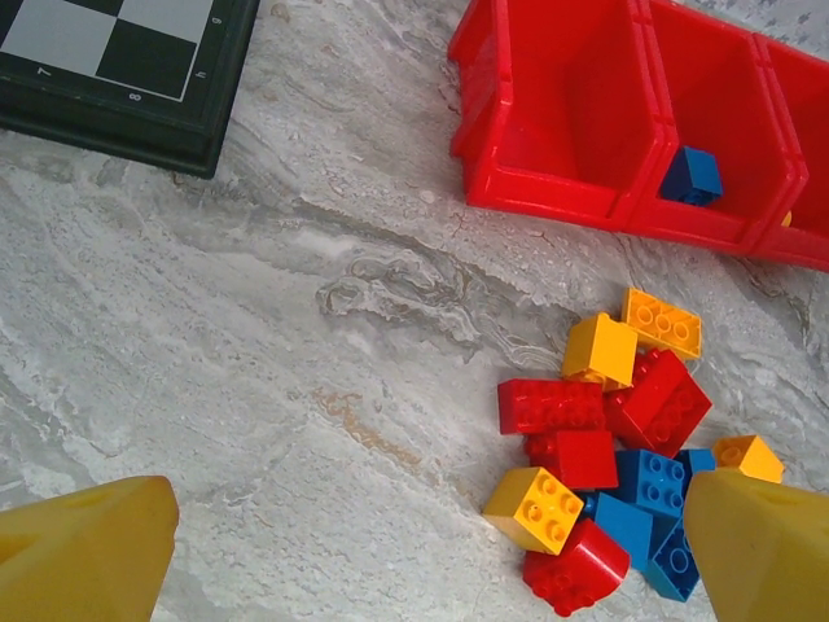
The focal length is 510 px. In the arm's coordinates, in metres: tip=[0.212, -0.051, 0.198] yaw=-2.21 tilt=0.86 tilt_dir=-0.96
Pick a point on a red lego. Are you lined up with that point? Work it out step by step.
Red lego: pixel (571, 579)
Going straight down, the gripper lands at: (300, 502)
Offset right in the picture ~ 0.138 m
Offset up in the picture ~ -0.038 m
Picture right, in the arm's axes = (cos(yaw), sin(yaw)) = (cos(-2.21), sin(-2.21)) = (-0.597, -0.803)
Picture up, in the arm's axes = (-sin(yaw), cos(yaw)) = (0.803, -0.597)
Move = offset right * picture right + offset up * picture up = 0.138 * (-0.597, -0.803) + (-0.038) * (0.803, -0.597) = (-0.113, -0.088) m
Target = tip + move = (0.212, -0.051) + (-0.113, -0.088) = (0.099, -0.139) m
Distance to move = sqrt((-0.113)**2 + (-0.088)**2) = 0.143 m
Lined up (within 0.02 m)? 0.143 >= 0.02, so no
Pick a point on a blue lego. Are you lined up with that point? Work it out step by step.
Blue lego: pixel (623, 521)
Going straight down, the gripper lands at: (300, 502)
Offset right in the picture ~ 0.175 m
Offset up in the picture ~ -0.011 m
Picture right, in the arm's axes = (cos(yaw), sin(yaw)) = (cos(-2.21), sin(-2.21)) = (-0.597, -0.803)
Picture up, in the arm's axes = (-sin(yaw), cos(yaw)) = (0.803, -0.597)
Move = offset right * picture right + offset up * picture up = 0.175 * (-0.597, -0.803) + (-0.011) * (0.803, -0.597) = (-0.113, -0.134) m
Target = tip + move = (0.212, -0.051) + (-0.113, -0.134) = (0.099, -0.185) m
Distance to move = sqrt((-0.113)**2 + (-0.134)**2) = 0.175 m
Lined up (within 0.02 m)? 0.175 >= 0.02, so no
